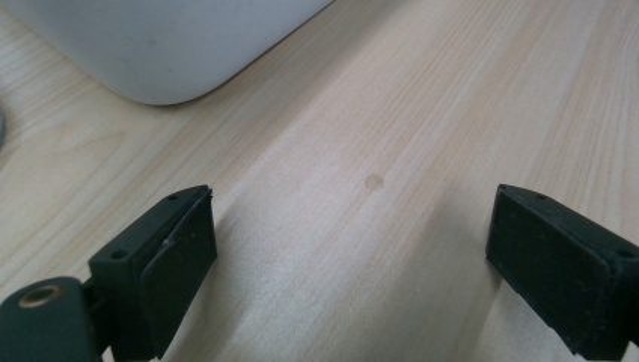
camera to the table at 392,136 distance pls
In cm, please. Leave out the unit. 12.3
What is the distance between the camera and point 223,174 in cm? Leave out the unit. 11.4
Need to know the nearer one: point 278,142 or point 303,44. point 278,142
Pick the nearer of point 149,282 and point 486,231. point 149,282
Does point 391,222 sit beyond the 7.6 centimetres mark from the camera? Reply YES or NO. YES
